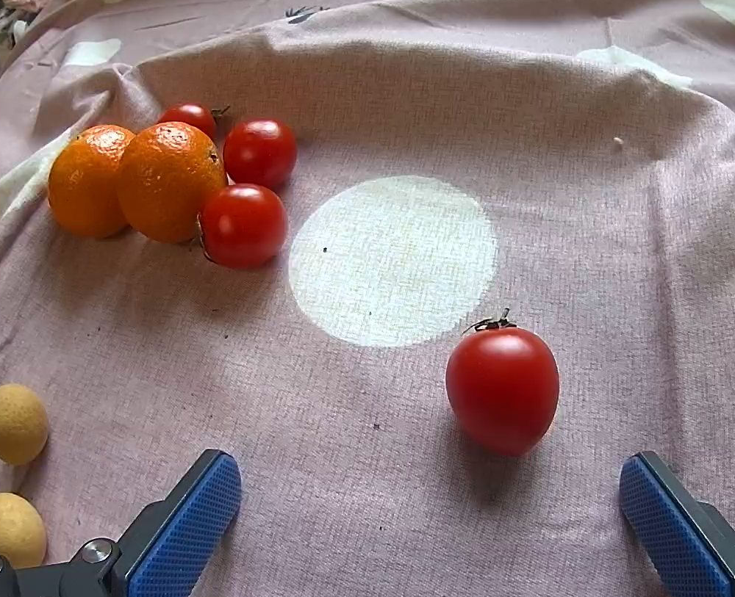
sensor-to-spot at 662,189 distance: 128 mm.
depth to the lone tomato at 503,391: 94 mm.
direct distance the lone tomato at 503,391–the spot at 637,183: 100 mm.
viewer distance to the spot at 328,560: 98 mm.
